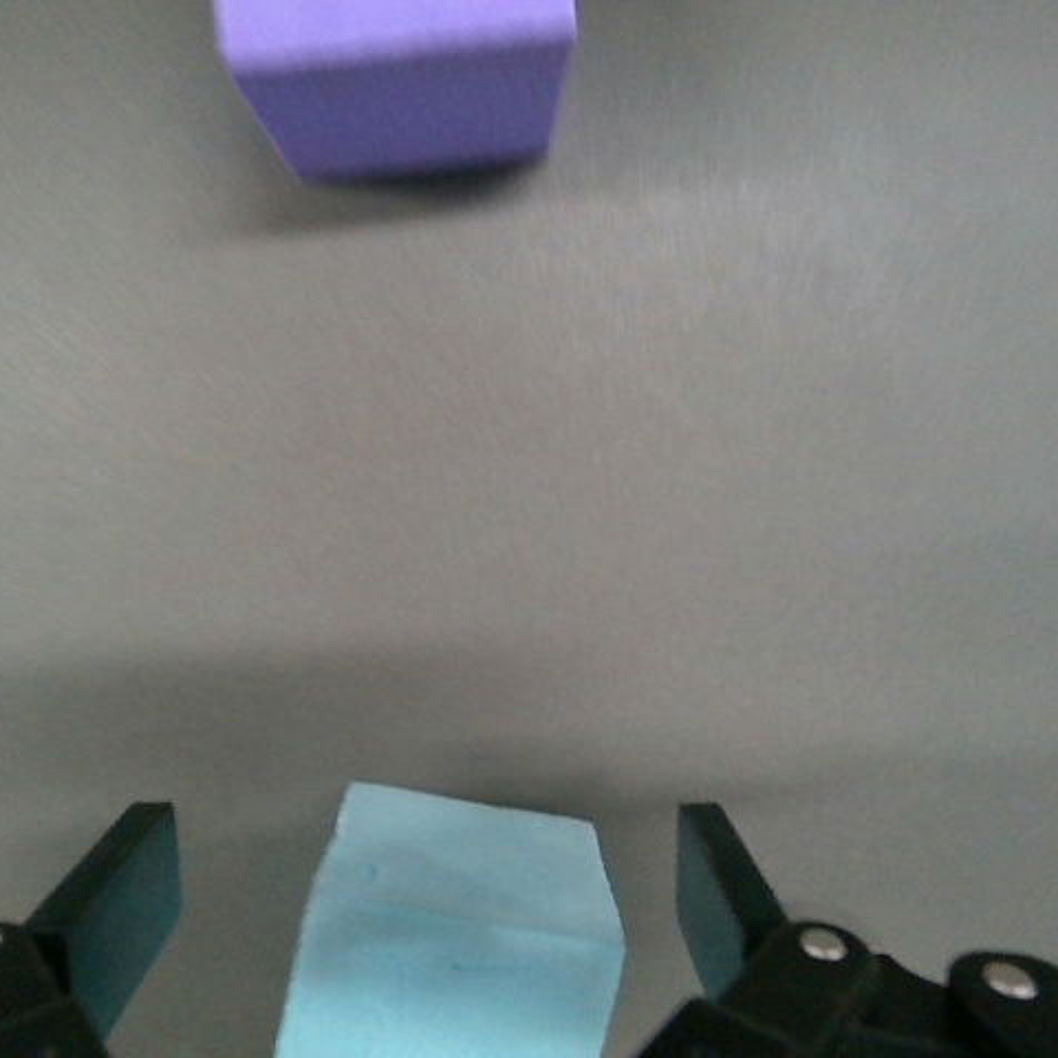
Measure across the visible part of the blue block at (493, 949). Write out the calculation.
Actual span ≈ 5.9 cm
Opposite edges: (305, 916), (619, 972)
Span in pixels = √((619 − 305)² + (972 − 916)²) = 319 px
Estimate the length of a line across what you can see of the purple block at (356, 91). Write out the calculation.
Actual span ≈ 6.5 cm
Opposite edges: (239, 91), (560, 91)
Span in pixels = 560 − 239 = 321 px
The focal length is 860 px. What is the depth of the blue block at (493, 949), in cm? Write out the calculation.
Depth = focal length × actual span ÷ span in pixels = 860 × 5.9 ÷ 319 = 15.9 cm
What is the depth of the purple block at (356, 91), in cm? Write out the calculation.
Depth = focal length × actual span ÷ span in pixels = 860 × 6.5 ÷ 321 = 17.4 cm
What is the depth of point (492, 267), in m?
0.210
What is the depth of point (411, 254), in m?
0.210
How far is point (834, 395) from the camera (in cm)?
21.1
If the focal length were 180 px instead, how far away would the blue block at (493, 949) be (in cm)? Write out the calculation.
Depth = focal length × actual span ÷ span in pixels = 180 × 5.9 ÷ 319 = 3.3 cm
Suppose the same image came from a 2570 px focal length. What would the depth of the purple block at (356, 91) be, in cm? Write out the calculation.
Depth = focal length × actual span ÷ span in pixels = 2570 × 6.5 ÷ 321 = 52.0 cm
